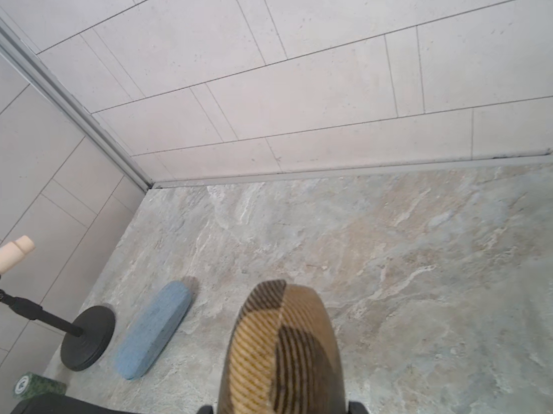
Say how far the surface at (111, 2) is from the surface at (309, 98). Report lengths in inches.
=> 12.8 inches
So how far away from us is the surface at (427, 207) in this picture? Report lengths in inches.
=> 19.5 inches
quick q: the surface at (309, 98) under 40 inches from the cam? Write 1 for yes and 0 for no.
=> 1
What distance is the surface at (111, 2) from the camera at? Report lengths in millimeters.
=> 520 millimeters
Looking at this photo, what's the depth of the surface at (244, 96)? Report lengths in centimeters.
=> 56.2 centimeters
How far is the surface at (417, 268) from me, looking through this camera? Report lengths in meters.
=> 0.446 meters
